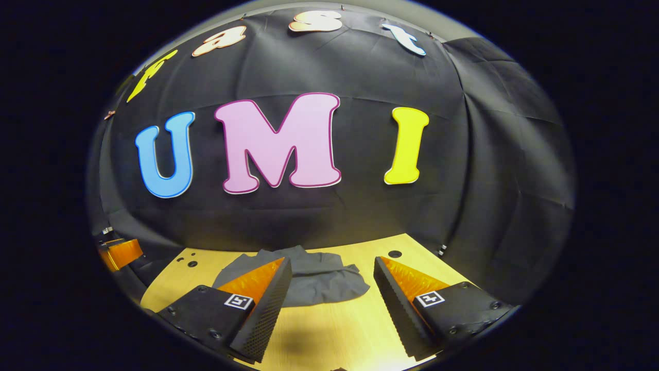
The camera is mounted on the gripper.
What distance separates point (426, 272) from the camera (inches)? I'd say 16.9 inches.
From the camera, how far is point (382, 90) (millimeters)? It's roughly 421 millimeters from the lens.
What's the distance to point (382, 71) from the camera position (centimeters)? That's 39.1 centimeters.
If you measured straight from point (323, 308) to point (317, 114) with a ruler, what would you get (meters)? Straight line: 0.600 meters.
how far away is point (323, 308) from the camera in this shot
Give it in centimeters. Somewhere near 33.4 centimeters.
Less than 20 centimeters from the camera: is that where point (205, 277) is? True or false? false
